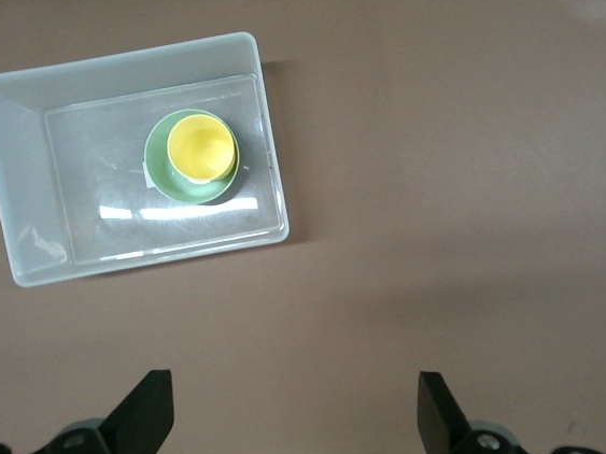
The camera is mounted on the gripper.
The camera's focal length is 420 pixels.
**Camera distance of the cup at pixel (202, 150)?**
54.2 cm

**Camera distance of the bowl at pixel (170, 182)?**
56.4 cm

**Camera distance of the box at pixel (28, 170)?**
53.9 cm

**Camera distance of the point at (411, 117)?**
57.4 cm

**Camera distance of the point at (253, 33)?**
57.8 cm

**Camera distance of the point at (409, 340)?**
57.4 cm

